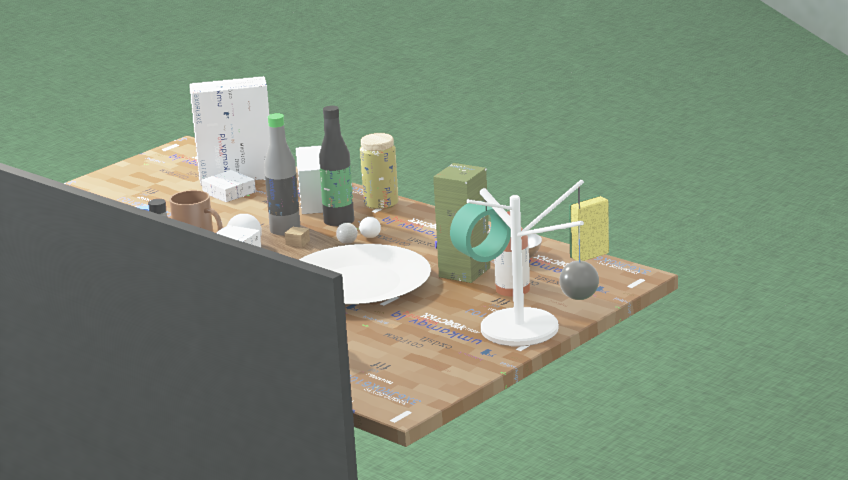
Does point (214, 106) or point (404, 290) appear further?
point (214, 106)

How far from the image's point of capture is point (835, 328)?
5.303 metres

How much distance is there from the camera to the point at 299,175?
3938mm

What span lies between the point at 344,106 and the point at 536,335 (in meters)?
3.857

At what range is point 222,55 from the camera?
7.786 meters

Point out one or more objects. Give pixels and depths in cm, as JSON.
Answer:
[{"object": "jar", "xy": [379, 171], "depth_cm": 393.4}, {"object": "box", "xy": [309, 179], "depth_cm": 394.3}]

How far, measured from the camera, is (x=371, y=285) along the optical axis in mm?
3625

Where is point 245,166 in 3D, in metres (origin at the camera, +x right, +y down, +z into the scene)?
(-0.365, -0.150, 4.141)

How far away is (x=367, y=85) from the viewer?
7.358 meters

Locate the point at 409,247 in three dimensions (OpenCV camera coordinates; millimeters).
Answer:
(-27, 14, 3789)

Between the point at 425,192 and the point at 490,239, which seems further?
the point at 425,192

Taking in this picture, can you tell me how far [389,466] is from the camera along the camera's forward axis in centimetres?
474.9

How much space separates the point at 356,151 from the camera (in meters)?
6.726

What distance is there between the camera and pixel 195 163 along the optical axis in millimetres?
4266

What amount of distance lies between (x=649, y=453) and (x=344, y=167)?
1.281 meters

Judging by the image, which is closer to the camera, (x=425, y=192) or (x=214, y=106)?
(x=214, y=106)

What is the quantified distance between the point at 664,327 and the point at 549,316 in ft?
6.451

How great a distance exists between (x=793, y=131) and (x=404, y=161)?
1.290 meters
